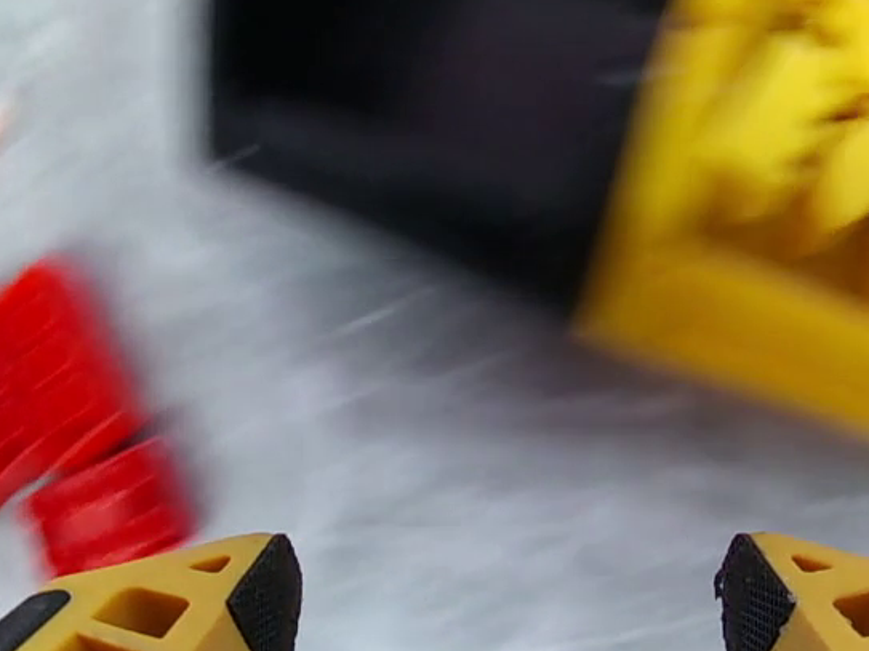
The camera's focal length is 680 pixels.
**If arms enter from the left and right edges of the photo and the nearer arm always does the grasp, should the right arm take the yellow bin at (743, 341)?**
Yes

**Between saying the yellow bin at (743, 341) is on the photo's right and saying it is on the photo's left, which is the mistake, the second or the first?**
The second

